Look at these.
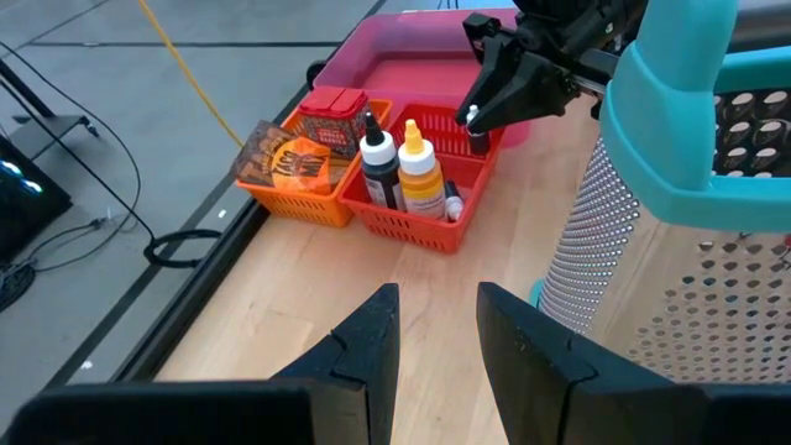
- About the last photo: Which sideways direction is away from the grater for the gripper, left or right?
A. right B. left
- B.
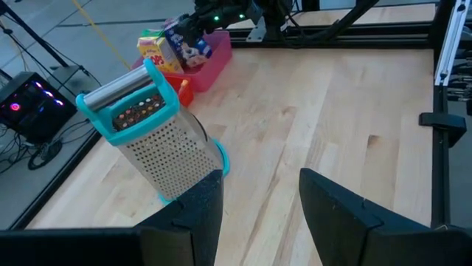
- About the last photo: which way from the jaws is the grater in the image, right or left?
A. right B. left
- B.
